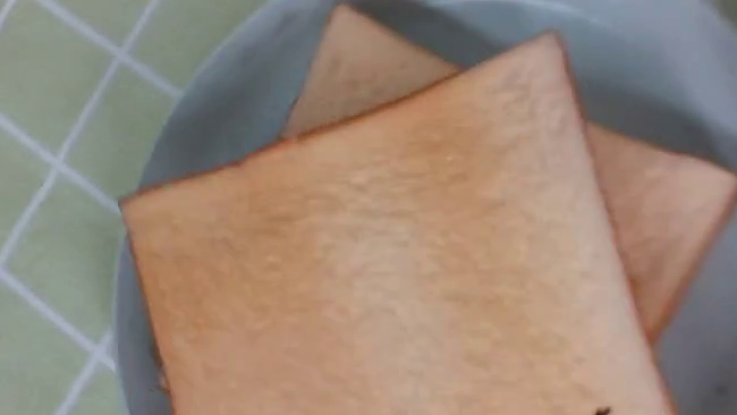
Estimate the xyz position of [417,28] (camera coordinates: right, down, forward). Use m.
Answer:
(0.013, -0.046, 0.267)

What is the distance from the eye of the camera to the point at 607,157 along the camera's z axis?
0.230 m

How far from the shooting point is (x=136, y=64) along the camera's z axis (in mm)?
317

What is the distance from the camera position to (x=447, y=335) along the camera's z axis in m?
0.231

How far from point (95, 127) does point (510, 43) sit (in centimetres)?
13.8

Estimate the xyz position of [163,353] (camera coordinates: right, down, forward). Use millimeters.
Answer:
(-51, 37, 257)

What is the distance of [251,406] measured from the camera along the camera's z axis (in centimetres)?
24.7

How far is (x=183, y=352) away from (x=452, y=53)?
0.333 ft

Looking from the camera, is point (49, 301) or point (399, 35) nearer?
point (399, 35)

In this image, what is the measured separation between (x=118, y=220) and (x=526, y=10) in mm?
143

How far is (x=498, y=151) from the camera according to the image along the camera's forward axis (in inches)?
8.98

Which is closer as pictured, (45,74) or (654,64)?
(654,64)

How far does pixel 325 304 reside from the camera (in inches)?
9.60

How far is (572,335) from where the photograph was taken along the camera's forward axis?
218 mm

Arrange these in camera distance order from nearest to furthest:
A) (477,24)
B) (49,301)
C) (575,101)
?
(575,101) < (477,24) < (49,301)

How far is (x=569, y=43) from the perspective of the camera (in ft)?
0.828

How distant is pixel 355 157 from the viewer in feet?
0.810

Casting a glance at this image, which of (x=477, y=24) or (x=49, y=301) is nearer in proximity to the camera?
(x=477, y=24)

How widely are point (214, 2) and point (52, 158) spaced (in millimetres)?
76

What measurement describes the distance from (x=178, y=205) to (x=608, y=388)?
0.116 meters

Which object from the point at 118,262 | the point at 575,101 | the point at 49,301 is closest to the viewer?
the point at 575,101

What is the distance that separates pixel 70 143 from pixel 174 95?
0.044m

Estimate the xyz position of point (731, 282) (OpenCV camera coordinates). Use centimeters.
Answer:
(8.3, 1.7, 23.5)
